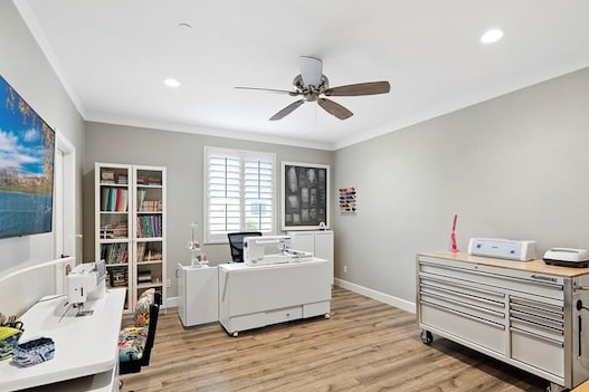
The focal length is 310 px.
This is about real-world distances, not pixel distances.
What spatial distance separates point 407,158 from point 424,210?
0.78 m

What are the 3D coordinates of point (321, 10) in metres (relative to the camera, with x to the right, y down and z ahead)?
(0.18, -1.19, 2.07)

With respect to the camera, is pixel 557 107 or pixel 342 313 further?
pixel 342 313

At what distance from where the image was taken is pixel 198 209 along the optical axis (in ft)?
15.4

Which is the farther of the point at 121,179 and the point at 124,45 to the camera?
the point at 121,179

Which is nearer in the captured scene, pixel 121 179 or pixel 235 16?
pixel 235 16

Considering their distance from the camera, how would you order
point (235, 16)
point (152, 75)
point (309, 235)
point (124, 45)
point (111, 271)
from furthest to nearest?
point (309, 235)
point (111, 271)
point (152, 75)
point (124, 45)
point (235, 16)

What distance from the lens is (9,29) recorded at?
1815mm

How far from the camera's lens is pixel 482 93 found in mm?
3303

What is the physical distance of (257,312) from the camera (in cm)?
353

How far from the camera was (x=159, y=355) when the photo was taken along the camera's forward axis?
299 cm

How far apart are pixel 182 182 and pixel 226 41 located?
264 cm

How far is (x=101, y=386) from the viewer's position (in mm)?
1257

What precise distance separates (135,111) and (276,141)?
212 cm

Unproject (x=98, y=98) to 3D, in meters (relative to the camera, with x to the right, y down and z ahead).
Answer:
(-2.20, -1.09, 3.69)

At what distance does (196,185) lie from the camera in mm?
4725

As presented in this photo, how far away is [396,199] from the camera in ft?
14.6

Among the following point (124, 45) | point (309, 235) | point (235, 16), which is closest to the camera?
point (235, 16)

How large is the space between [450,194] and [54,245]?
406 centimetres

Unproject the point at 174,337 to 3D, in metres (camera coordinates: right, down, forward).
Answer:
(-1.31, 1.57, 3.41)

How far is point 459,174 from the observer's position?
3558 mm

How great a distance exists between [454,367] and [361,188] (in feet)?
9.98

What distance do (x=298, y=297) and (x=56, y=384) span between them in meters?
2.73
